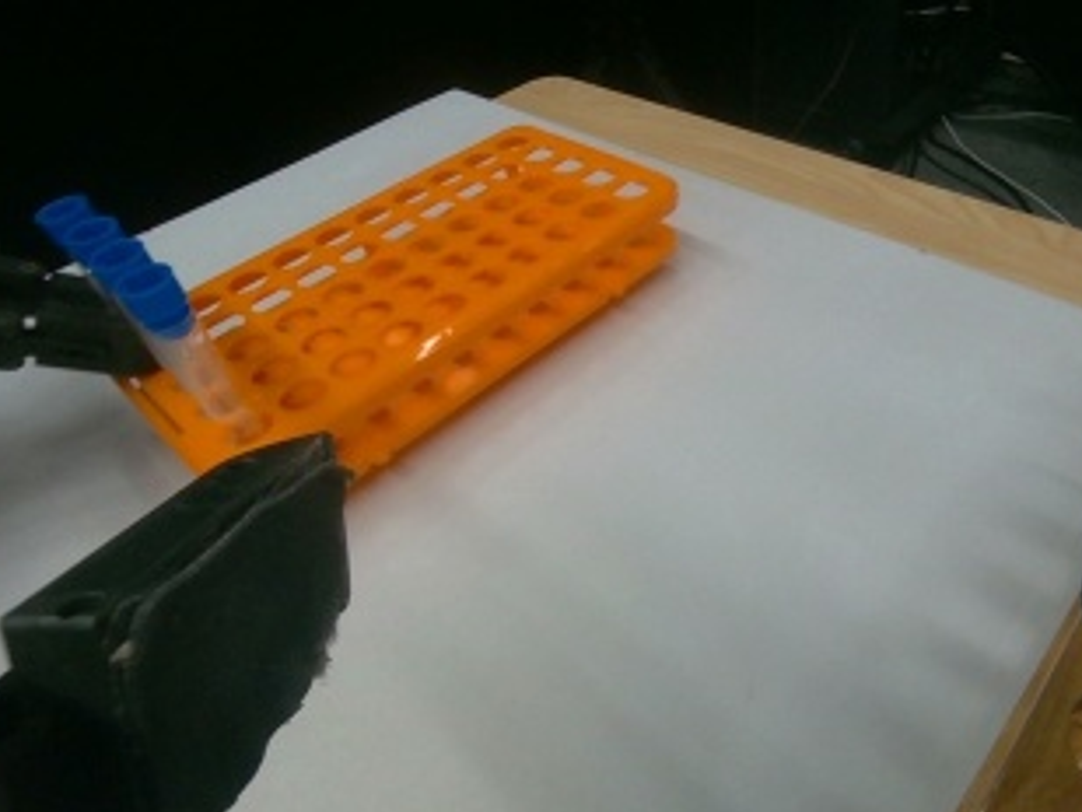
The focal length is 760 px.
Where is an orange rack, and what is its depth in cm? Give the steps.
Pixel: (386, 309)
Edges: (168, 442), (657, 175)
Apparent size = √((657 − 168)² + (442 − 175)²) = 557 px
Real size ≈ 24.0 cm
Depth = focal length × real size / apparent size = 760 × 24.0 / 557 = 32.7 cm
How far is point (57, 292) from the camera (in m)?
0.28
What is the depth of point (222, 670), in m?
0.06
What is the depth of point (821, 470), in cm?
29.6
